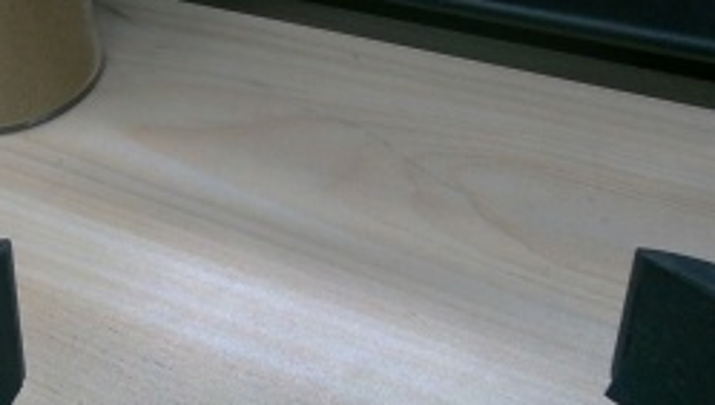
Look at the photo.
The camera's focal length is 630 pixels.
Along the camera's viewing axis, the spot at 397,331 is 184 millimetres out.
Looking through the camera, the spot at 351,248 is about 202 millimetres away.
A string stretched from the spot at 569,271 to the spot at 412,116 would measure 82 millimetres.
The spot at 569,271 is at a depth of 204 millimetres.
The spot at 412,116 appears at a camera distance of 246 millimetres.
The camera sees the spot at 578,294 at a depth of 198 millimetres.
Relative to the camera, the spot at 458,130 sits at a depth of 243 millimetres.
